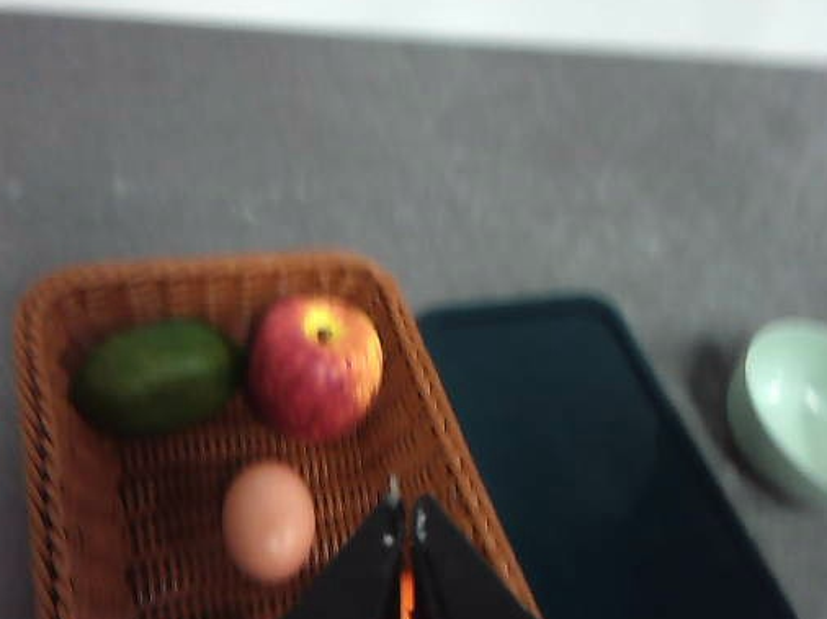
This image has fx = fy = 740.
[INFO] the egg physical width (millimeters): 42
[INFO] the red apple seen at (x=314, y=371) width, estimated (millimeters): 67
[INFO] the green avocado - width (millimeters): 52
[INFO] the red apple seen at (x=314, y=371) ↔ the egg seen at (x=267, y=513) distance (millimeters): 71
